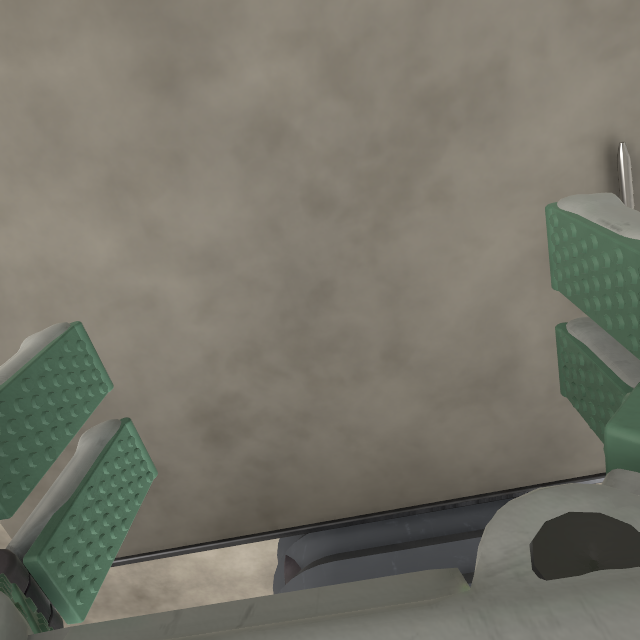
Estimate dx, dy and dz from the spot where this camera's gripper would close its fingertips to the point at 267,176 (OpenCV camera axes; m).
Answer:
(-0.033, -0.095, 0.174)

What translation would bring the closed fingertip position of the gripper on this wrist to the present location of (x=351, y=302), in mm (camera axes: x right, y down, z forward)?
(20, -21, 207)

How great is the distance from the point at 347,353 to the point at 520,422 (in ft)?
0.46

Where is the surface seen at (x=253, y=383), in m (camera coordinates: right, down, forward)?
(-0.048, 0.046, 0.365)

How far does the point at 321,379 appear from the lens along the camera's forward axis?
36.2 cm

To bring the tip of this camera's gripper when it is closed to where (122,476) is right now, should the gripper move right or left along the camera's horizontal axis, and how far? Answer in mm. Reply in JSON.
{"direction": "left", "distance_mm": 52}

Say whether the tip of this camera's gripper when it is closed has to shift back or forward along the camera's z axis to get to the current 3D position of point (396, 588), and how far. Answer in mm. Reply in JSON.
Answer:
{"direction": "back", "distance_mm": 87}

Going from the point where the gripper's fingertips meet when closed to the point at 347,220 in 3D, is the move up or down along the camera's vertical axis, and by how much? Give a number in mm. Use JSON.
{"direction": "up", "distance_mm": 71}

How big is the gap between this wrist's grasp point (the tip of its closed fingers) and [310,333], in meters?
0.22

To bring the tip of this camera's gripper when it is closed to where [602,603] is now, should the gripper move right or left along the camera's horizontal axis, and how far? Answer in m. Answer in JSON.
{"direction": "right", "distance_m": 0.016}

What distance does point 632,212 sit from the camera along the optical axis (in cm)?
9.4

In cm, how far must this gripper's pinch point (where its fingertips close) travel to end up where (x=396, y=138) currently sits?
20.3

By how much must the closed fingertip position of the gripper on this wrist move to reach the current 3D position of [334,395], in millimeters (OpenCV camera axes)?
(9, 46, 238)

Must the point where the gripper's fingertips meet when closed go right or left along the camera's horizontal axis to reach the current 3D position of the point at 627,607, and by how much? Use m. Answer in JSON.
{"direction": "right", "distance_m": 0.017}

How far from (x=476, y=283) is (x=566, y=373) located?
213 millimetres

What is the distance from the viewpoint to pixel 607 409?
103mm

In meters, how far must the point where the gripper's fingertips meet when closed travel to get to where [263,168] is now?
0.20

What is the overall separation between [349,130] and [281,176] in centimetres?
4.8

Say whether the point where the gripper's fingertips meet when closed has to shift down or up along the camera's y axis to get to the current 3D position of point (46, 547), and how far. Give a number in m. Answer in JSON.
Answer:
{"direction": "down", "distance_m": 0.036}

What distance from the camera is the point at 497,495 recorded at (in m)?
0.40
